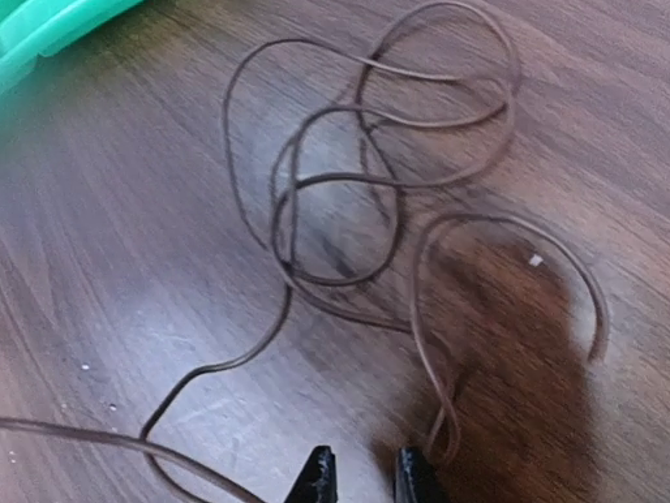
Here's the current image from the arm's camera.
Of pixel (326, 222) and pixel (562, 176), which sits deeper in the scene? -> Farther: pixel (326, 222)
Work out how far pixel (485, 443) is from pixel (253, 17). -> About 162 mm apart.
How far is pixel (253, 17) from where the picture was taken? -> Roughly 151 mm from the viewpoint.
From the camera, how far is pixel (372, 408)? -> About 108 mm from the camera.
Straight-line distance, pixel (326, 222) to pixel (372, 408)? -> It comes to 52 mm.
Give an estimate of the distance between pixel (335, 388) and pixel (562, 176). -> Looks like 80 mm.
How far into the scene is pixel (335, 388), counting from the camera? -> Approximately 113 mm.
What's the range from the camera to pixel (485, 443)? -> Somewhere near 96 mm.
